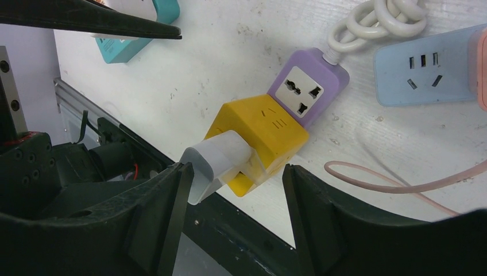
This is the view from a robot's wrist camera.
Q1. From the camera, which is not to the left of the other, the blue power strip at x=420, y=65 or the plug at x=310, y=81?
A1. The blue power strip.

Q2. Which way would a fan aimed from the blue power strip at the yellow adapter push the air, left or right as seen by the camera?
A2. Left.

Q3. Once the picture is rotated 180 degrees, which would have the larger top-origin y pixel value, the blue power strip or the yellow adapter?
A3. The blue power strip.

